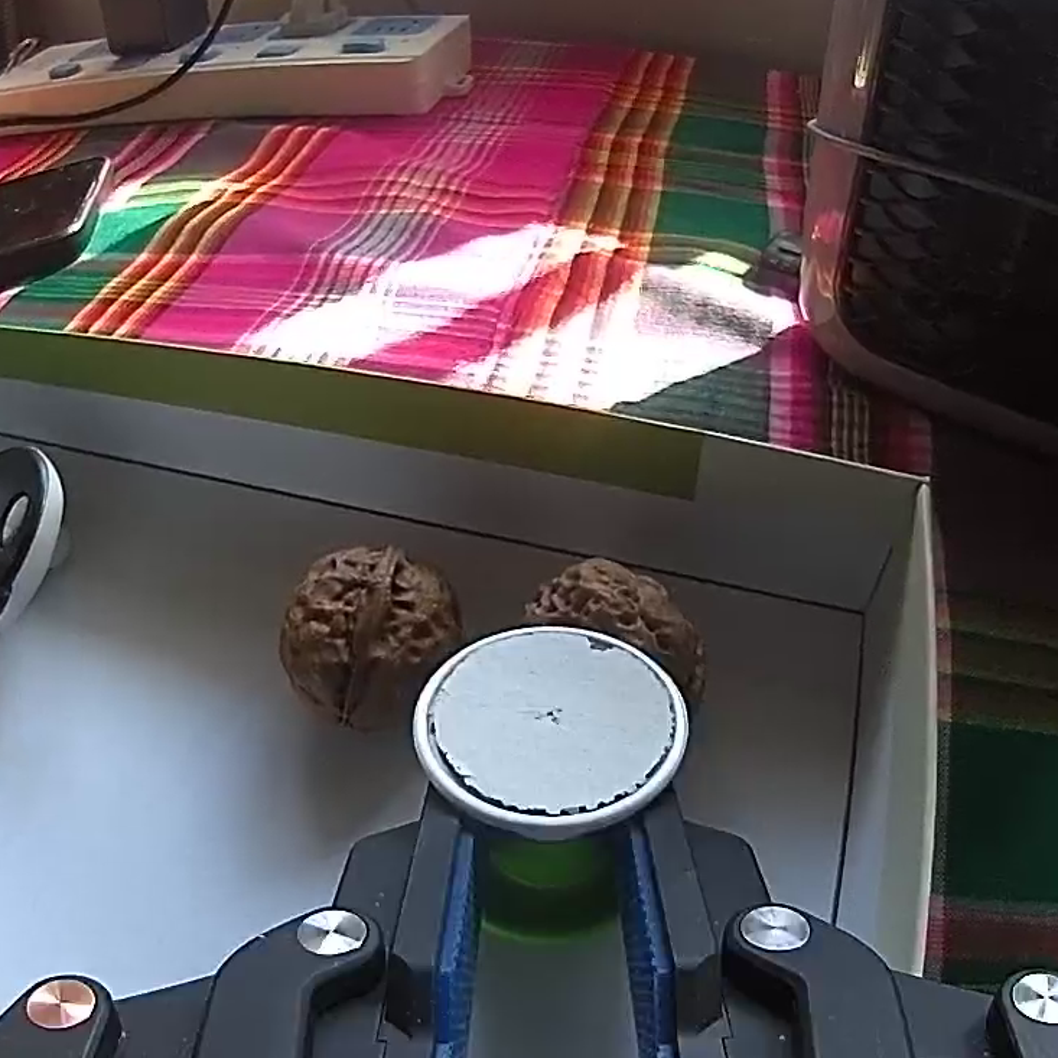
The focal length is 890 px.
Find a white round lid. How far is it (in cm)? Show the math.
Pixel: (549, 731)
Edges: (413, 733), (687, 733)
Size in pixels = 687 − 413 = 274 px
Physical size ≈ 3.4 cm
Depth = focal length × physical size / size in pixels = 890 × 3.4 / 274 = 11.0 cm
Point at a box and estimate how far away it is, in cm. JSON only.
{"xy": [108, 790], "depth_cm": 13.4}
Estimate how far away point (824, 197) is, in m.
0.18
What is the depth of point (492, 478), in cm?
15.8
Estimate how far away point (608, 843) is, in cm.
10.3
